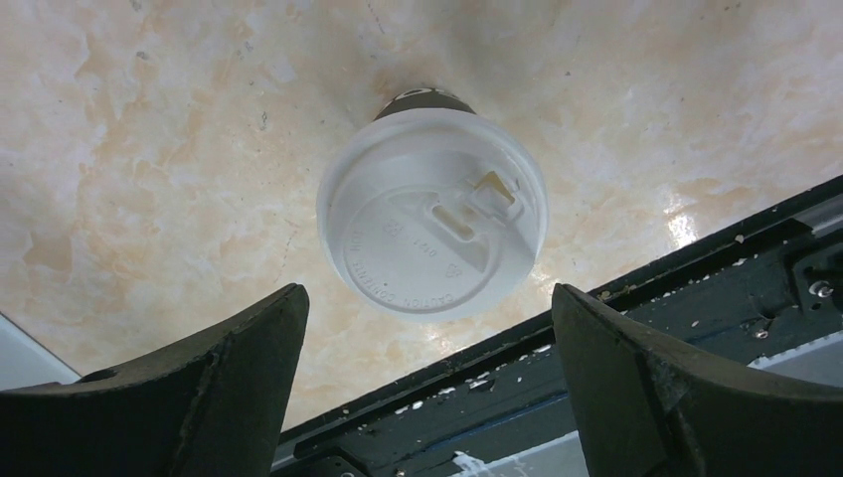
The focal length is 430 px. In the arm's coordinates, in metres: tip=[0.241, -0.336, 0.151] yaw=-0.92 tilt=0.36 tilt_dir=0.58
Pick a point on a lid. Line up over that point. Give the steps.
Lid: at (431, 206)
Spot straight below the gripper: (427, 264)
Error right in the picture ≈ 0.001 m
Error up in the picture ≈ 0.026 m
Picture right, in the arm's axes = (cos(yaw), sin(yaw)) = (cos(-0.92), sin(-0.92)) = (0.606, -0.796)
Picture up, in the arm's axes = (-sin(yaw), cos(yaw)) = (0.796, 0.606)
Move = error right × picture right + error up × picture up = 0.001 × (0.606, -0.796) + 0.026 × (0.796, 0.606) = (0.021, 0.015) m
Goal = tip + move = (0.241, -0.336) + (0.021, 0.015) = (0.262, -0.321) m
Length of the move = √(0.021² + 0.015²) = 0.026 m
Lined up already (within 0.02 m)? 0.026 ≥ 0.02, so no
